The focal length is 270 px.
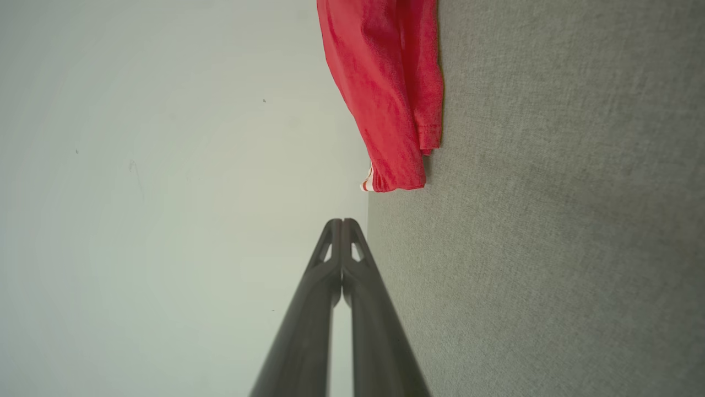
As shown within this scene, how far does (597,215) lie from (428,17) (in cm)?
14.9

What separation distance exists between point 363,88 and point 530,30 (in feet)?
0.336

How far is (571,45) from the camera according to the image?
3.91 inches

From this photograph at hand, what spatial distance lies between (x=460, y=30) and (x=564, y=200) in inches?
4.63

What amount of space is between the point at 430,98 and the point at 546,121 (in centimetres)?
8.2

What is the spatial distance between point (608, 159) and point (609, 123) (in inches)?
0.50

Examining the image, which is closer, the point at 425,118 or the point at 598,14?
the point at 598,14

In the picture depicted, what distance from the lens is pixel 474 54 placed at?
0.155 meters

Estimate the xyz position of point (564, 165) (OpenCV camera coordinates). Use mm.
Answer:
(90, -14, 112)

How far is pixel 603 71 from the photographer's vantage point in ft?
0.296

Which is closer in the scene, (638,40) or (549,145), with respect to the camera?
(638,40)

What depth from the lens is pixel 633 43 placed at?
8.0 centimetres

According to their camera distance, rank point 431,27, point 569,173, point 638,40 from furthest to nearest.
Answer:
point 431,27 > point 569,173 > point 638,40

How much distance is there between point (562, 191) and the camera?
114mm

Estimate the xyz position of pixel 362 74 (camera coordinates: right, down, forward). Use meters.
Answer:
(0.007, -0.085, 0.186)

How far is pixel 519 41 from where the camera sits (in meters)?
0.123

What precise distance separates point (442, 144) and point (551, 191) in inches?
3.54

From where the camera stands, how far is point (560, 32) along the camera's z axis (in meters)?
0.103

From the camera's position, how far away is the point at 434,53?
17.5cm

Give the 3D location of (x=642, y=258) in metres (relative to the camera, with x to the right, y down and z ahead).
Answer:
(0.101, 0.021, 0.089)

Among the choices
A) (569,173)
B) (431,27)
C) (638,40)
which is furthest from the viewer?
(431,27)

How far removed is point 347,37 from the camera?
18.3cm

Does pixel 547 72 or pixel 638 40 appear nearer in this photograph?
pixel 638 40
